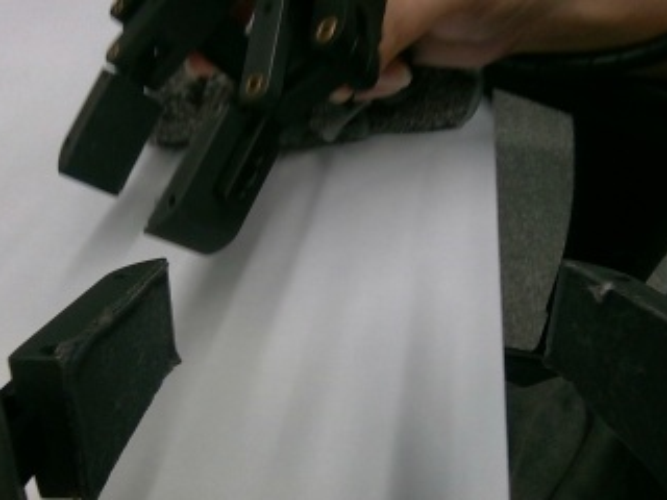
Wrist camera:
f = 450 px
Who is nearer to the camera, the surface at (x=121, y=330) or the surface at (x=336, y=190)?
The surface at (x=121, y=330).
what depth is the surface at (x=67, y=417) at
6.3 centimetres.
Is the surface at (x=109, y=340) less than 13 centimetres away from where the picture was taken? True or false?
True.
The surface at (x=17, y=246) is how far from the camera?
19.7 centimetres.
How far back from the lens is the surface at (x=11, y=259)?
19.3 centimetres.
